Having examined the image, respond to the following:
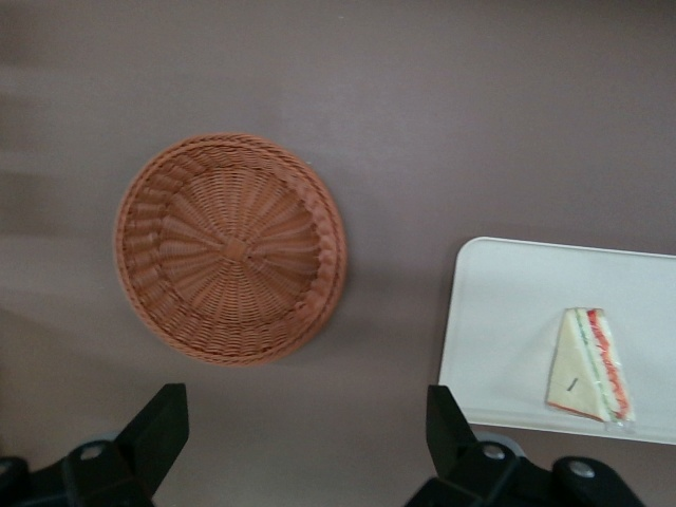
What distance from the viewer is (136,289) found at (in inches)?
20.68

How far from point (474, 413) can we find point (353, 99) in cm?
46.2

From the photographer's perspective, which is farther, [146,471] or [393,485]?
[393,485]

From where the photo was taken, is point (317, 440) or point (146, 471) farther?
point (317, 440)

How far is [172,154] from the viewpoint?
486 millimetres

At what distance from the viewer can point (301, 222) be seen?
536 mm

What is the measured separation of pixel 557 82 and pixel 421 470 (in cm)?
56.3

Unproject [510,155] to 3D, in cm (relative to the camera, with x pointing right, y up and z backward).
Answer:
(21.9, 13.3, -52.5)

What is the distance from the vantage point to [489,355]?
56.7cm

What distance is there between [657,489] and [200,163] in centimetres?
78.5

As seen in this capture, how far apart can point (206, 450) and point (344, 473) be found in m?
0.211

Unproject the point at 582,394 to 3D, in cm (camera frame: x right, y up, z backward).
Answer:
(29.9, -16.8, -50.3)

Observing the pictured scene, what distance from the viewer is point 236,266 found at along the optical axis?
549mm

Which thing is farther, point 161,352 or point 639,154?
point 161,352

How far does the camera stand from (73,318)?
1.932 ft

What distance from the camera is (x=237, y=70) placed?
1.711ft

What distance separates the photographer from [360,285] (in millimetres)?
562
